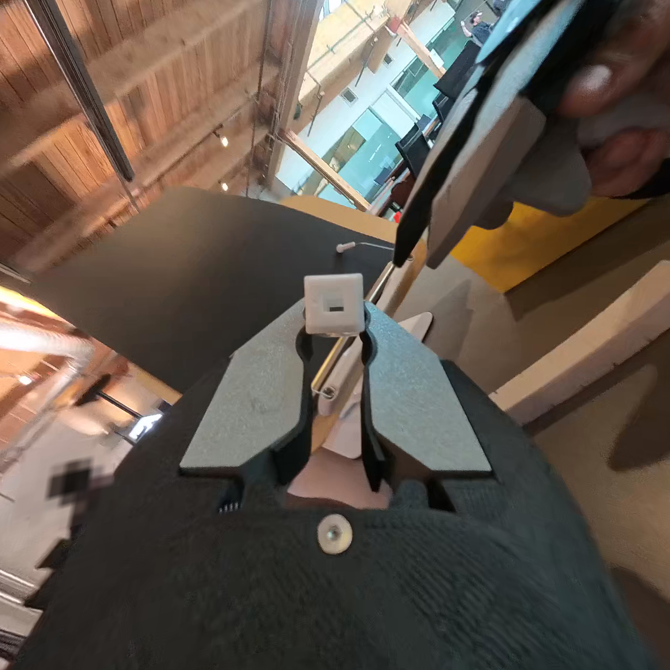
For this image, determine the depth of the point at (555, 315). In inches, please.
9.2
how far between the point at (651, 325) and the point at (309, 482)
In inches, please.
14.9
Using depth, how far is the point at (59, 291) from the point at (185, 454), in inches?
18.4
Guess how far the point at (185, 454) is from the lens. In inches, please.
2.6
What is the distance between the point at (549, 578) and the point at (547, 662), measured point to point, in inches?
0.4
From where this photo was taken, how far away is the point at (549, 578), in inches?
1.8
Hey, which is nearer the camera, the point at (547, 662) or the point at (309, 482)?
point at (547, 662)
